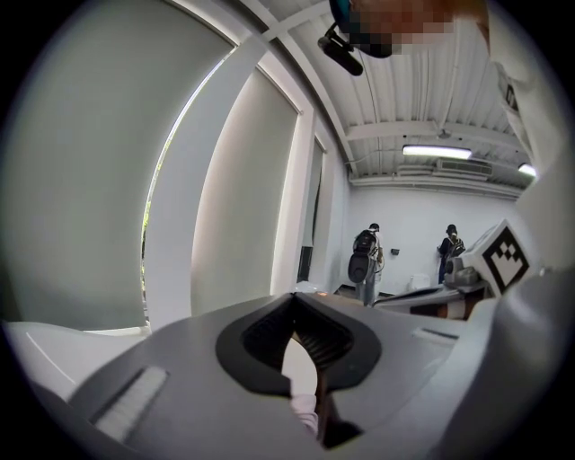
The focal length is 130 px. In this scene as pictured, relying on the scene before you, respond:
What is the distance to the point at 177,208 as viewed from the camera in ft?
1.489

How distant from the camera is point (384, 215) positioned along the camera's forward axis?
101.24 inches

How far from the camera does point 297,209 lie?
1.175 m

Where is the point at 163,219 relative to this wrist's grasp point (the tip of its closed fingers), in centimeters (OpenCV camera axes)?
(-49.7, -8.6, 30.4)

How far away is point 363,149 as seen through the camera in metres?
2.079

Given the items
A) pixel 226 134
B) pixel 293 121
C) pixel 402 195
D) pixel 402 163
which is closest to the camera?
pixel 226 134

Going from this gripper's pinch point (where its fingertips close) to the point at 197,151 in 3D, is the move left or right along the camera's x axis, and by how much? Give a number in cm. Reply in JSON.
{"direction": "left", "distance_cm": 41.8}

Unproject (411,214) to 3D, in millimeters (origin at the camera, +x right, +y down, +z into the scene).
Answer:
(2530, -287, 2244)

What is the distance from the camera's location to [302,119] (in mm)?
1293

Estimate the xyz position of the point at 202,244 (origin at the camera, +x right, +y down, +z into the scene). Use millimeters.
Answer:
(-500, 97, 696)

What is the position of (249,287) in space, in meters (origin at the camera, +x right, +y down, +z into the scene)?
(-0.320, 0.479, 1.000)

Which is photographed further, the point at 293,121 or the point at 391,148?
the point at 391,148

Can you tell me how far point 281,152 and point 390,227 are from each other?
265.5cm

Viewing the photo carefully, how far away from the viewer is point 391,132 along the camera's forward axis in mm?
1346

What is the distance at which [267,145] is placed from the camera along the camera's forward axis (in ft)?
3.364

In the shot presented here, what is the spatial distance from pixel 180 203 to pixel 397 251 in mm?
3254

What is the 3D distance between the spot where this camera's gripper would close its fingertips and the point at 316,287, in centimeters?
174.3

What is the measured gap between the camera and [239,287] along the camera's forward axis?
925 millimetres

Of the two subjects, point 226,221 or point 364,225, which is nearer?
point 226,221

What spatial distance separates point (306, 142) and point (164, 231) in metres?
1.364

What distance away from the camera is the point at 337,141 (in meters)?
1.961

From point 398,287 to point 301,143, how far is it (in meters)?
3.096

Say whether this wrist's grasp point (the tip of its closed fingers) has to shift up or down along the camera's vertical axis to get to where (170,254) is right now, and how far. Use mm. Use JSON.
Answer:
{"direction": "down", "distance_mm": 55}

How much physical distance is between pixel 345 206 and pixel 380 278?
151.0 centimetres

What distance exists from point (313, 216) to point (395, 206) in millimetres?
2050

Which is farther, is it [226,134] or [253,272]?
[253,272]

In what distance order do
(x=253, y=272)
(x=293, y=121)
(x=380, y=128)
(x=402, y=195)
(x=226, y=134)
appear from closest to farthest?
(x=226, y=134)
(x=253, y=272)
(x=293, y=121)
(x=380, y=128)
(x=402, y=195)
